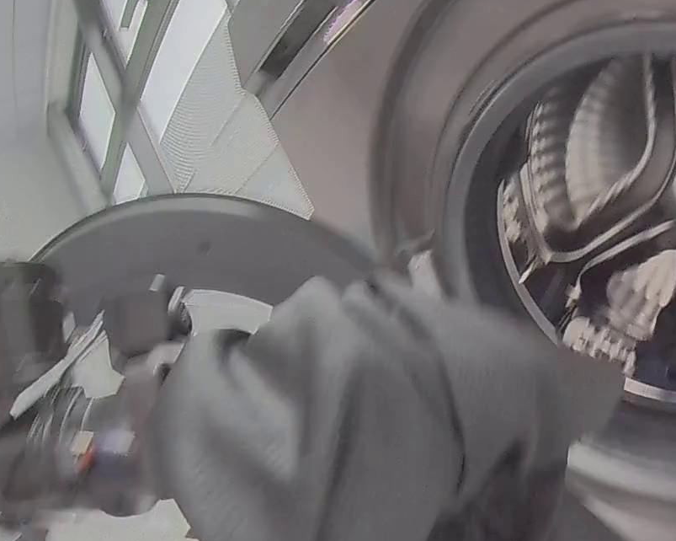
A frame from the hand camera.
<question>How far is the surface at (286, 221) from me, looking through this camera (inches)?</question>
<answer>14.2in</answer>
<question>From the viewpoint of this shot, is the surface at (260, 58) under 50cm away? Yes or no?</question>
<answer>Yes</answer>
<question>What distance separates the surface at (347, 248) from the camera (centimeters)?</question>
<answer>36.4cm</answer>
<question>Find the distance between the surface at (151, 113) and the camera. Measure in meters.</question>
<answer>2.501m</answer>
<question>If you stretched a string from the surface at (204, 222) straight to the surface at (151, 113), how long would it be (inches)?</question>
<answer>98.6in</answer>
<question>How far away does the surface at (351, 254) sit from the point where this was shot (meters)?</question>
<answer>0.363m</answer>
